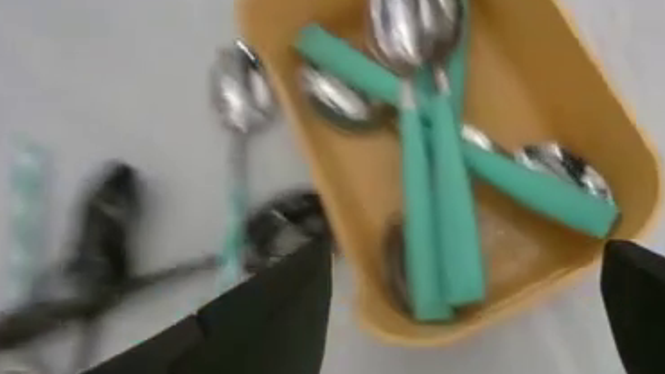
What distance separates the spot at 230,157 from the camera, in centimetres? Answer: 35.2 centimetres
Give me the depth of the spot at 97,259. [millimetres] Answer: 334 millimetres
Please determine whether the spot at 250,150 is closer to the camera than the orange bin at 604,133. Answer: nope
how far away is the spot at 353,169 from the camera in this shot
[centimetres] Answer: 33.2 centimetres
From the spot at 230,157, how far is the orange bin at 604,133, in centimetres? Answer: 20.9 centimetres
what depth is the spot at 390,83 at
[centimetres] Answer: 31.3 centimetres
